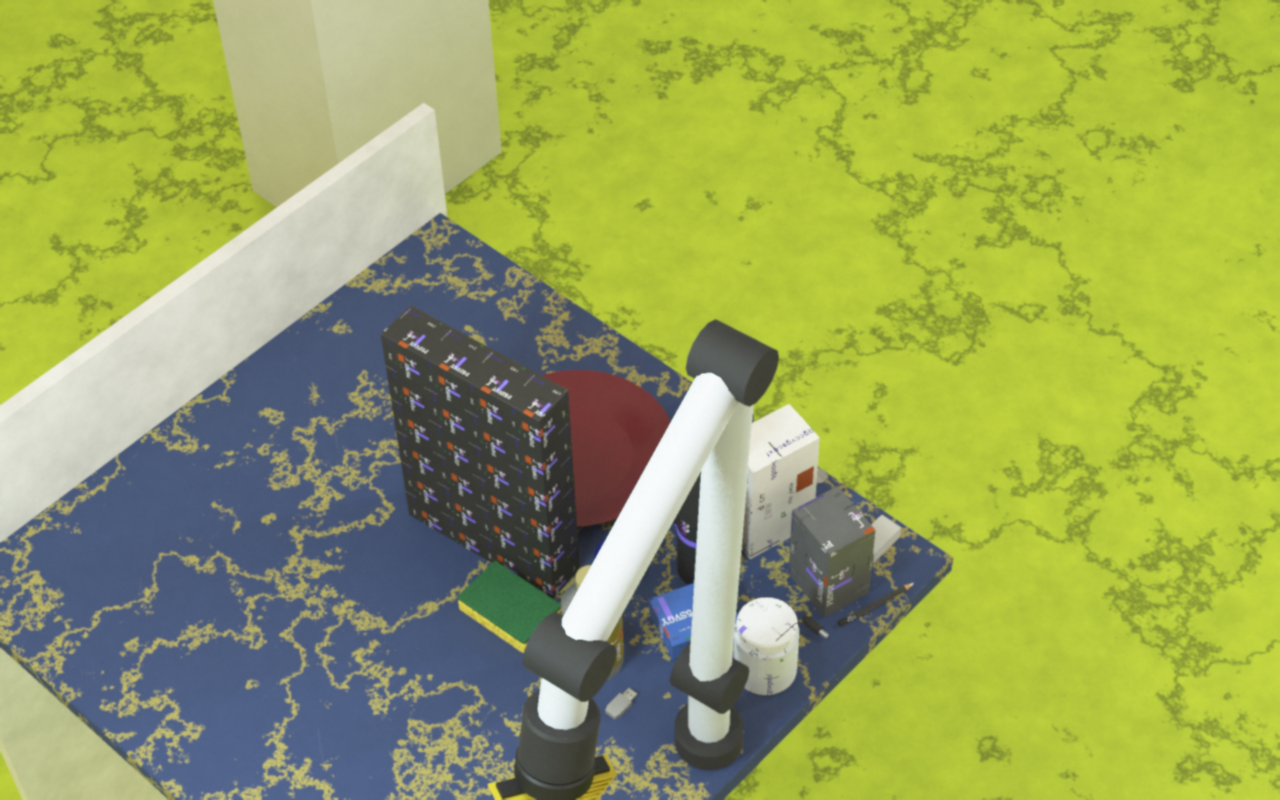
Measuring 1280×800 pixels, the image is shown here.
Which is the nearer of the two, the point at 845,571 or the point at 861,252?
the point at 845,571

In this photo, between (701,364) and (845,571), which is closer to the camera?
(701,364)

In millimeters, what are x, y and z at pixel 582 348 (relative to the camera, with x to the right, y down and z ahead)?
(-72, -65, 2822)

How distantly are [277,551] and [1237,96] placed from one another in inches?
94.69

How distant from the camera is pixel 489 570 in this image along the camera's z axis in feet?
8.44

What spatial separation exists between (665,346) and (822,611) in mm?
1407

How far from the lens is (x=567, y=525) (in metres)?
2.52

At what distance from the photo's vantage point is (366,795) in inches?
95.15

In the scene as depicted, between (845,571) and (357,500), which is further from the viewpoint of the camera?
(357,500)

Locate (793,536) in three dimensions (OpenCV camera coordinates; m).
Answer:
(0.173, 0.154, 2.530)

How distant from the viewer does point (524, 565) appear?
2.56 meters

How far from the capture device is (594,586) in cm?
198.4

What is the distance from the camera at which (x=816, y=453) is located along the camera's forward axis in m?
2.53

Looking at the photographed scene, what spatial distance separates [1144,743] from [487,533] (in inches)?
50.81

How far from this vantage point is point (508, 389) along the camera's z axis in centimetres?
235.7

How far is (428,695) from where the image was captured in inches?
98.29

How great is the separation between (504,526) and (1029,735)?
1194 mm
